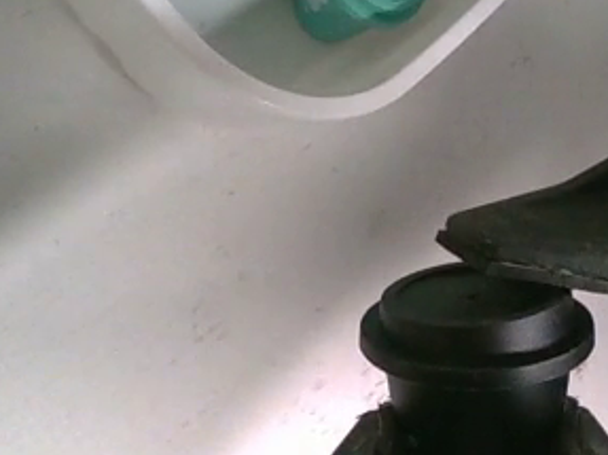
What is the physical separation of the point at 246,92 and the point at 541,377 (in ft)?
0.407

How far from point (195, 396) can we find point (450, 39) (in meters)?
0.135

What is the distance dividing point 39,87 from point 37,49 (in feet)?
0.037

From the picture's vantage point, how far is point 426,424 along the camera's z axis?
12.2 cm

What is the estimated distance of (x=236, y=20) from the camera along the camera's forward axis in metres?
0.290

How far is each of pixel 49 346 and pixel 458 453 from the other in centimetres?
16.1

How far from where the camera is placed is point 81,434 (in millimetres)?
250

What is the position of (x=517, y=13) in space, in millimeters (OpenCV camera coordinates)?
(90, -90, 349)

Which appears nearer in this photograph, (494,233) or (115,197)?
(494,233)

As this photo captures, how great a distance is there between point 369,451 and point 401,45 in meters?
0.176

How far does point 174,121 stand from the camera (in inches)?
10.88

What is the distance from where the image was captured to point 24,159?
0.255m

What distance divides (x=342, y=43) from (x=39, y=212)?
114mm

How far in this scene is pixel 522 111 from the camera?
0.343 metres

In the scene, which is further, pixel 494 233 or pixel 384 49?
pixel 384 49

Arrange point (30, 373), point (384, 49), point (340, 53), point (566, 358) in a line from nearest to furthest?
point (566, 358) → point (30, 373) → point (384, 49) → point (340, 53)

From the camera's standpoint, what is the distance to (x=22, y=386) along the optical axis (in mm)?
245

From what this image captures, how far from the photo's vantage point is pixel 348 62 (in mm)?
289

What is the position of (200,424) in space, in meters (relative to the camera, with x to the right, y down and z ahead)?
(-0.032, 0.063, 0.265)

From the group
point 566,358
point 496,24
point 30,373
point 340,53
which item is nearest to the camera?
point 566,358

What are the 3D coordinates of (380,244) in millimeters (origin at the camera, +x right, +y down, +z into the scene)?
(28, 6, 304)

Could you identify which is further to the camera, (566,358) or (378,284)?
(378,284)

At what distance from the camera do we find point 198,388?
26.7cm
